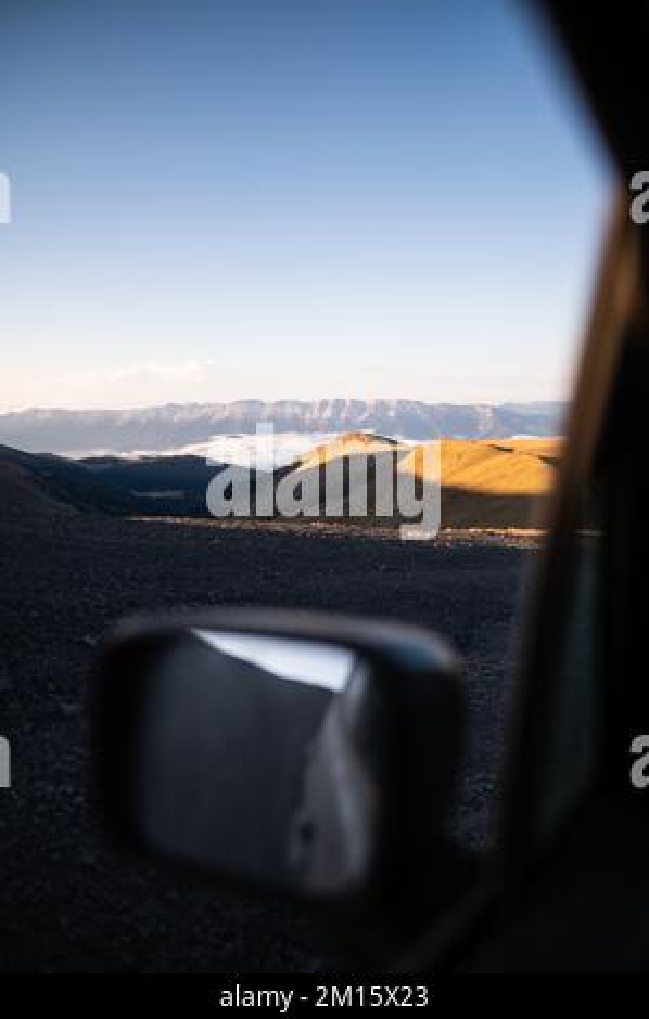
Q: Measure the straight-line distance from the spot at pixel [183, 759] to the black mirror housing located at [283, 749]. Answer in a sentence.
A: From the spot at pixel [183, 759] to the black mirror housing located at [283, 749] it is 0.062 meters.
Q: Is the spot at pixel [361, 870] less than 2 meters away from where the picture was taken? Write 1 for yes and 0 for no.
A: 1
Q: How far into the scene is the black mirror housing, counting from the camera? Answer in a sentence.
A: The photo places the black mirror housing at a depth of 0.791 meters.
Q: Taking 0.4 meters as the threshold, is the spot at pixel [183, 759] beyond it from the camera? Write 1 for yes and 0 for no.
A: 1
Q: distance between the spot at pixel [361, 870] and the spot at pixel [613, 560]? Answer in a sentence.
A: The spot at pixel [613, 560] lies at a distance from the spot at pixel [361, 870] of about 0.245 meters.
